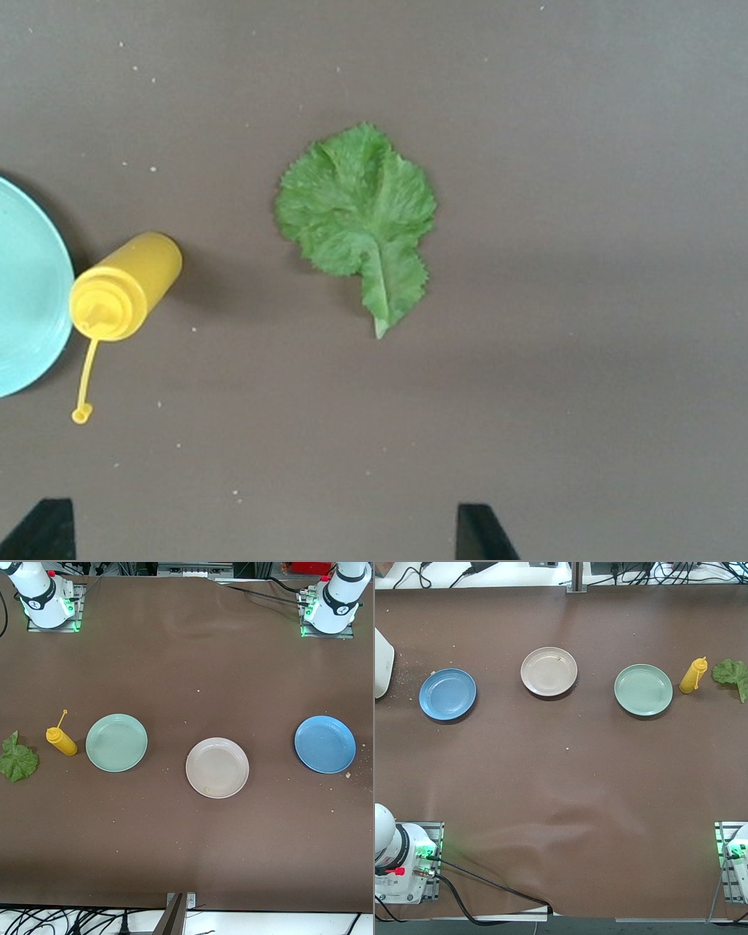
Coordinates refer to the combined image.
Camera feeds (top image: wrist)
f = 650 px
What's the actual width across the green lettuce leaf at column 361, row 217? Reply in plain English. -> The green lettuce leaf at column 361, row 217 has a width of 5.7 inches.
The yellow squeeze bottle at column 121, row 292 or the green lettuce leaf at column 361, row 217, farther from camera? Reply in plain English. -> Measured from the camera, the farther of the yellow squeeze bottle at column 121, row 292 and the green lettuce leaf at column 361, row 217 is the green lettuce leaf.
